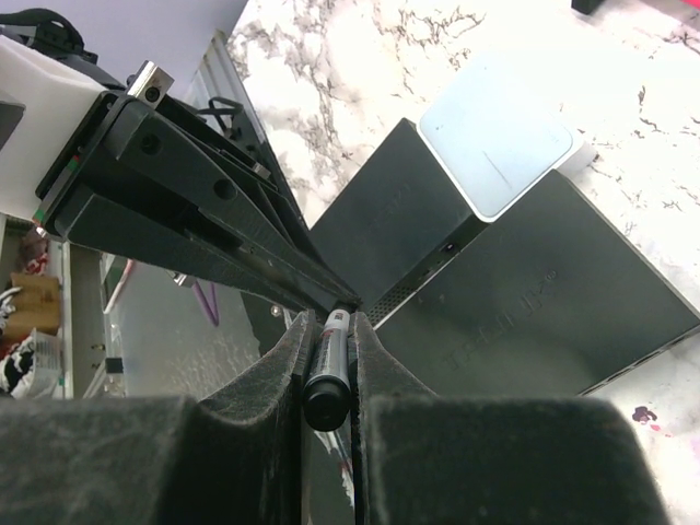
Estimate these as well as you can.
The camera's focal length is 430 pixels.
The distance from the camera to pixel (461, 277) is 10in.
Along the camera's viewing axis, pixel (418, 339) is 11in out.
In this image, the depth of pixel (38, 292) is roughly 82in.
